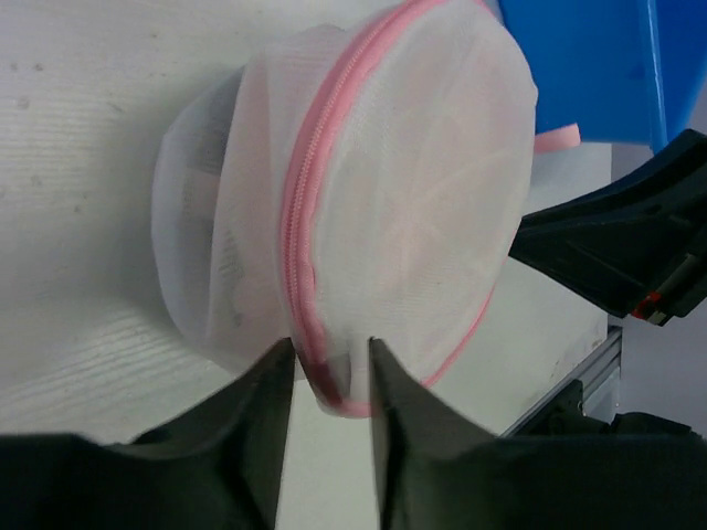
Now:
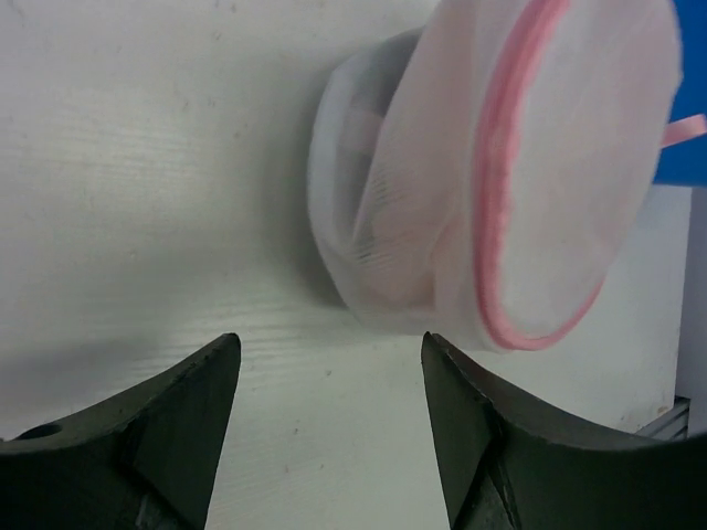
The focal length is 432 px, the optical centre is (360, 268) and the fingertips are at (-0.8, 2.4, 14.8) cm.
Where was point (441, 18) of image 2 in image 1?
[249, 85]
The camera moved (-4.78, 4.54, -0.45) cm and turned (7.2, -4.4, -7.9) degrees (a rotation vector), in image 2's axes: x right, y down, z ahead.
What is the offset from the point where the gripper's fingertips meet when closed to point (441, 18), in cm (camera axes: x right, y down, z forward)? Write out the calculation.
In image 1: (249, 85)
Lens distortion: small
Without the rotation = (249, 85) rotated by (-7.2, 4.4, 7.9) degrees = (309, 138)
Parallax in x = 309 - 441 = -132 px
Pixels from centre = 309 - 360 = -51 px
Depth = (focal length × move right - pixels from centre × move ahead) / parallax = (432 × (-4.78) - (-51) × (-0.45)) / (-132) = (-2064.96 - 22.95) / (-132) = -2087.91 / (-132) = 15.8 cm
Right of the camera ≈ 3.0 cm
Down from the camera ≈ -9.3 cm
Offset = (right, down, depth) - fingertips = (3.0, -9.3, 15.8) - (-0.8, 2.4, 14.8) = (3.8, -11.7, 1.0) cm
Would closing now pinch that exact spot? no
